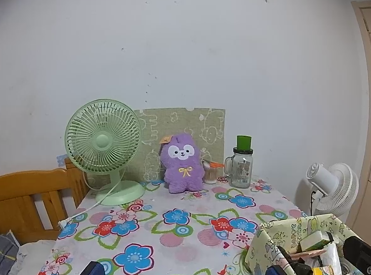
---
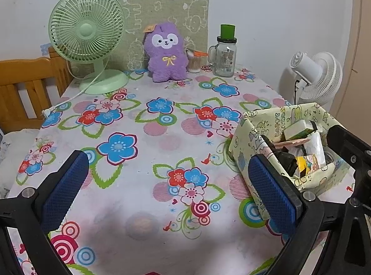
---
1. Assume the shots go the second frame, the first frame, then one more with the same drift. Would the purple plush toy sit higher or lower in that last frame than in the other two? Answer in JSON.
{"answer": "lower"}
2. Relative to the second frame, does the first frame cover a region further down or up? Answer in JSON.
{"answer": "up"}
